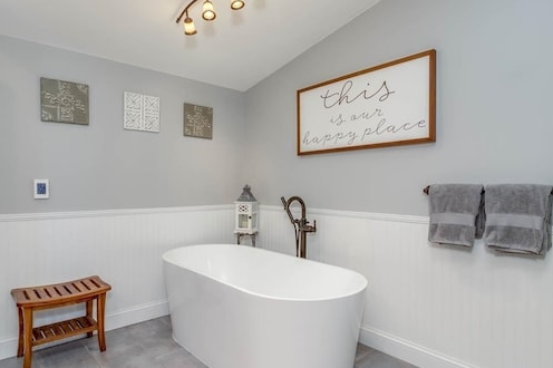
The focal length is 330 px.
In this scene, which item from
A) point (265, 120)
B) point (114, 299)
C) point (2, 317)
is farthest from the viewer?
point (265, 120)

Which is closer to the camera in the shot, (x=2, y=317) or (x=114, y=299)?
(x=2, y=317)

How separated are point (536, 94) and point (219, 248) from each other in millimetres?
2372

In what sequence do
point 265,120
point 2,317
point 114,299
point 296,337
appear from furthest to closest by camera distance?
point 265,120 > point 114,299 > point 2,317 > point 296,337

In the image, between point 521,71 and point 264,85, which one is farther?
point 264,85

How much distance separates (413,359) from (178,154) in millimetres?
2352

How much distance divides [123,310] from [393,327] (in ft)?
6.67

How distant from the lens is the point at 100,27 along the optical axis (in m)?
2.17

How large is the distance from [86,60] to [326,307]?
93.1 inches

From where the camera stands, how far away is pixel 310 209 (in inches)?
108

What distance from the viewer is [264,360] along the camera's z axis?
1644 millimetres

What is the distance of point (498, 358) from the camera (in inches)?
70.5

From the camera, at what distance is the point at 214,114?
10.3 feet

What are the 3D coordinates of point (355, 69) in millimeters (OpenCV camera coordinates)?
(574, -841, 2423)

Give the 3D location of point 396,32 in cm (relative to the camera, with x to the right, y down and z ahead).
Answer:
(79, -100, 220)

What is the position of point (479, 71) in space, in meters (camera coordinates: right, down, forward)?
(1.12, -0.62, 1.85)

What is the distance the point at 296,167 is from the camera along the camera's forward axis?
2872mm

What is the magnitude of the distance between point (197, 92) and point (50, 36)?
3.85ft

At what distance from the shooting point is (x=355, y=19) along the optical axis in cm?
242

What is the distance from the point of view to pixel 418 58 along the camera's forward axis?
207 cm

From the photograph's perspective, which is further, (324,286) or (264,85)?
(264,85)

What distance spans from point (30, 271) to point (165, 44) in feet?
6.11

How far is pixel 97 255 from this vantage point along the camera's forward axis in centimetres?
245
